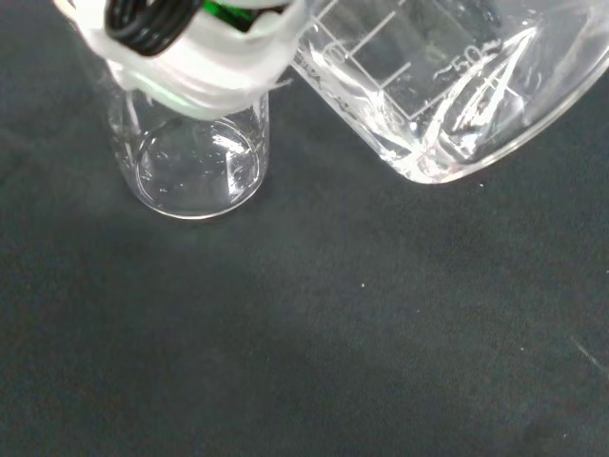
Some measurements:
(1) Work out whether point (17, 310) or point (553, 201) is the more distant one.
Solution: point (553, 201)
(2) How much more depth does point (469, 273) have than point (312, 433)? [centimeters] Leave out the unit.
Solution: 3.8
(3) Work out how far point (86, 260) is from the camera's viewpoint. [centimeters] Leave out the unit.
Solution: 23.3
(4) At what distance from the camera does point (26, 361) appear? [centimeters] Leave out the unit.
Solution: 21.0
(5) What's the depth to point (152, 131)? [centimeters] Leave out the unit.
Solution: 20.6
